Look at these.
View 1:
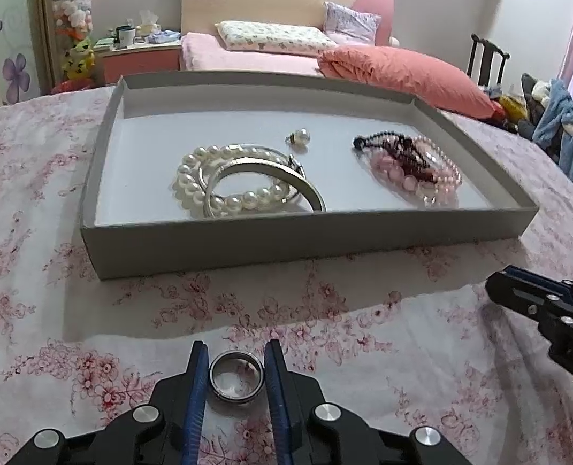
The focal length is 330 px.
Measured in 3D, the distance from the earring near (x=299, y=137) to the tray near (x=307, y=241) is 125mm.
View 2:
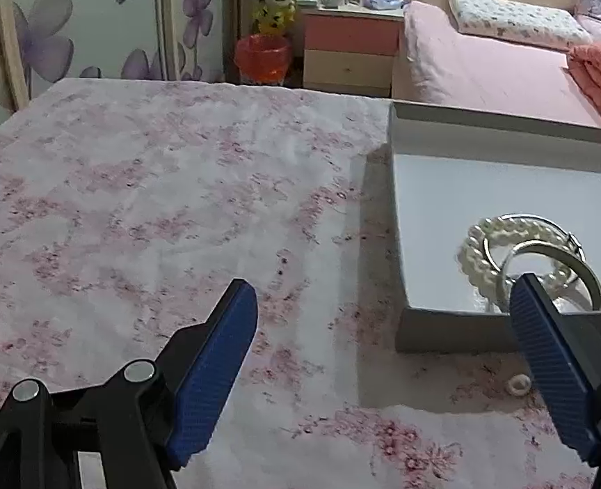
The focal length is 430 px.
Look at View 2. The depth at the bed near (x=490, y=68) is 1273mm.
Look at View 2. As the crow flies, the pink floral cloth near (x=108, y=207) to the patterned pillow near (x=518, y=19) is 1852mm.
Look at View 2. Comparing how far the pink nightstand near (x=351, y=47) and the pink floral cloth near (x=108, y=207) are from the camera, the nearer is the pink floral cloth.
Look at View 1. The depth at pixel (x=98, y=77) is 1573mm.
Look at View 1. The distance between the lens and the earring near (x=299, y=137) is 255mm.
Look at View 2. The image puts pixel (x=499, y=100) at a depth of 1103mm.
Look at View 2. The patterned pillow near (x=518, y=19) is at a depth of 1484mm.
